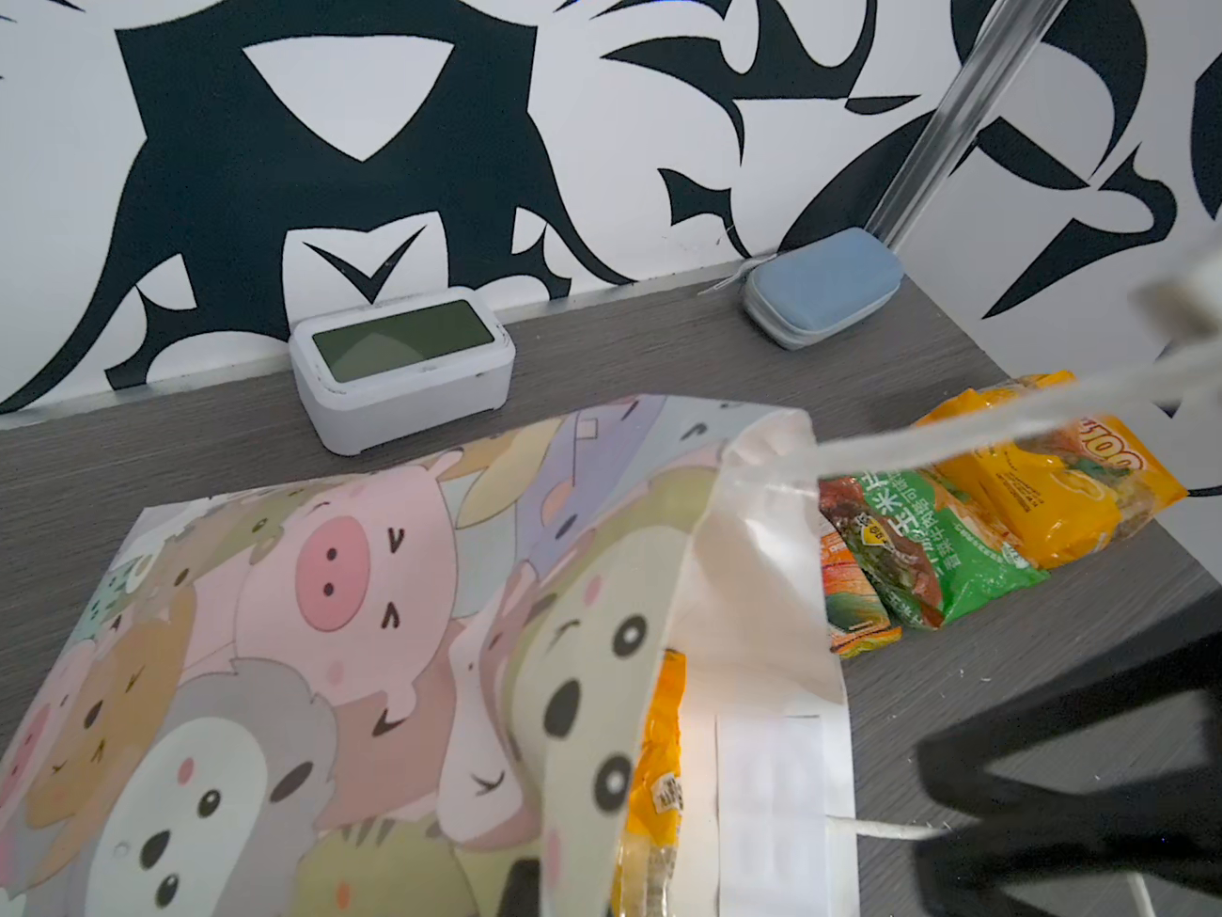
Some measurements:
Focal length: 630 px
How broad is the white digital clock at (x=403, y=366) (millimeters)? 83 millimeters.
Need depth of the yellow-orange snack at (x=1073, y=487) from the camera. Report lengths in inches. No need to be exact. 18 inches.
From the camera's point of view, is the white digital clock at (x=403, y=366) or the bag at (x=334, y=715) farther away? The white digital clock.
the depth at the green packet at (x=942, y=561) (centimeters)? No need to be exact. 43 centimeters.
